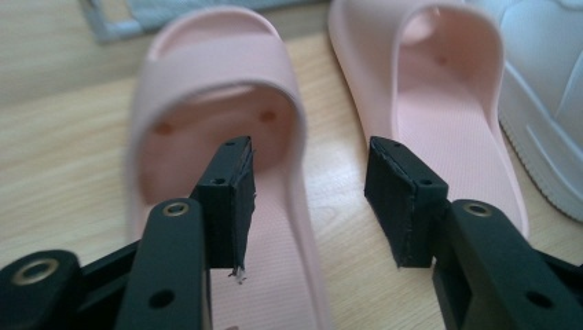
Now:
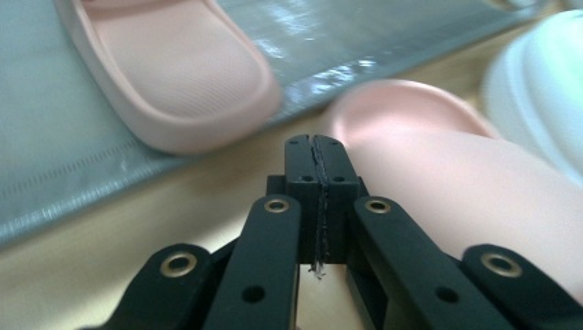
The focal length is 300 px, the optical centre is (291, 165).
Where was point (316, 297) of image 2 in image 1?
[321, 81]
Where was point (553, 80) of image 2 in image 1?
out of view
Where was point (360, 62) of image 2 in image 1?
out of view
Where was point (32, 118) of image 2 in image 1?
out of view
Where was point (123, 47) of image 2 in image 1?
out of view
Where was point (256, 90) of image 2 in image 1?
out of view
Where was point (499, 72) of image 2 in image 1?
out of view
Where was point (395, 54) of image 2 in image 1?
out of view
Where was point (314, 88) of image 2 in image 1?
out of view
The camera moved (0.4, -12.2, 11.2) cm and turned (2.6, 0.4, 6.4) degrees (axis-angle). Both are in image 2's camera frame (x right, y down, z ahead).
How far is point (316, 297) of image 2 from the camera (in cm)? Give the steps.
Match in image 1: (321, 81)
Lens distortion: small
Corrected for the turn = (321, 81) rotated by (-2.6, -0.4, -6.4) degrees = (310, 93)
Shift in y = 93 − 297 = -204 px
Pixels from centre = 93 − 165 = -72 px
Depth = (focal length × move down − pixels from centre × move ahead) ÷ shift = (300 × (-12.2) − (-72) × 11.2) ÷ (-204) = (-3660 − (-806.4)) ÷ (-204) = -2853.6 ÷ (-204) = 14.0 cm
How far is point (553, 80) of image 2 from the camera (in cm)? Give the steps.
Match in image 1: out of view, so can't triangulate
Estimated depth ≈ 16.8 cm
